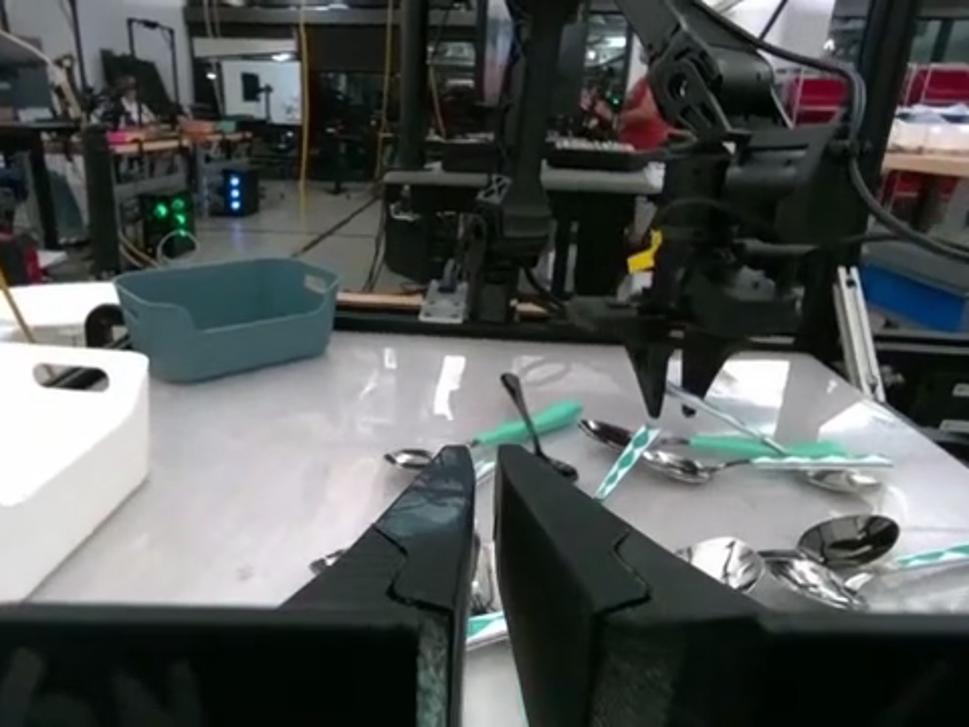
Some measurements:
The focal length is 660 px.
(1) How far are the gripper fingertips from the mint-green-handled spoon at x=558, y=417? Reply in plain English.
Solution: Looks like 43.6 cm.
